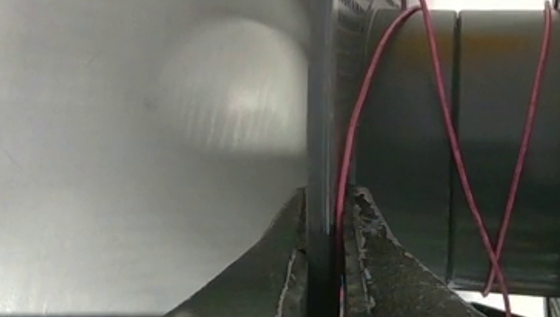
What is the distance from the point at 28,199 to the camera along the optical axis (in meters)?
0.153

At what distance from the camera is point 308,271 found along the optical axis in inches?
4.10

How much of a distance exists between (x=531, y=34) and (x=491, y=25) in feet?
0.037

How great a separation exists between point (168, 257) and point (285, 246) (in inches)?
3.54

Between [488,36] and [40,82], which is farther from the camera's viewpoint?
[488,36]

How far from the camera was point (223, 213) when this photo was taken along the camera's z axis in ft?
0.667

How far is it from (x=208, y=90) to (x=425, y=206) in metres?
0.068

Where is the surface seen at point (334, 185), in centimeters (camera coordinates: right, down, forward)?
(1.0, 0.5, 12.3)

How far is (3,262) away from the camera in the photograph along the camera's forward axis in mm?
151

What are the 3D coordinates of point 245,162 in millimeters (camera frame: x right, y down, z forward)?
(-11, 2, 207)

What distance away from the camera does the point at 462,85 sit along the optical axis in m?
0.170

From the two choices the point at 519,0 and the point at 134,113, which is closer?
the point at 134,113

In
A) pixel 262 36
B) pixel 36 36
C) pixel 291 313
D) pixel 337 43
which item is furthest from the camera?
pixel 262 36

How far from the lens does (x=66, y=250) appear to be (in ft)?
0.534

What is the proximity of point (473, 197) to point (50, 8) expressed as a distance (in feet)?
0.362

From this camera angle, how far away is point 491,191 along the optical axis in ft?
0.550

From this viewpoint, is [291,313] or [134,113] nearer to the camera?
[291,313]

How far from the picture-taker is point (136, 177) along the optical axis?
0.175 meters

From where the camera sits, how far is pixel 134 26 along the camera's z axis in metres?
0.166

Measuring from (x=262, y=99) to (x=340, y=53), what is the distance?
0.272 ft

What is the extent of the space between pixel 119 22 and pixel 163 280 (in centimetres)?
7.2

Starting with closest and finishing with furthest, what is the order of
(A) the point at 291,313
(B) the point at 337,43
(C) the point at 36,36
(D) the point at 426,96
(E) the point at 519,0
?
(A) the point at 291,313
(B) the point at 337,43
(C) the point at 36,36
(D) the point at 426,96
(E) the point at 519,0

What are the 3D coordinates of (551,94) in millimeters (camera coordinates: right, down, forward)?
(70, -16, 167)
